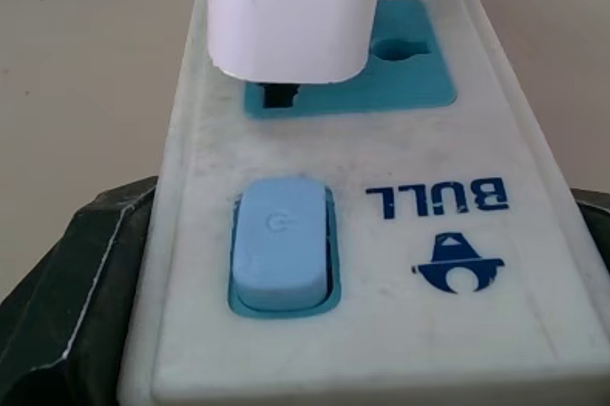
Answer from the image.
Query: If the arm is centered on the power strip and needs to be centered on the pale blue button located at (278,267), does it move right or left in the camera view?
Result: left
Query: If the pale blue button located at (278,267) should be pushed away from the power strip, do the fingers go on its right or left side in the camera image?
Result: right
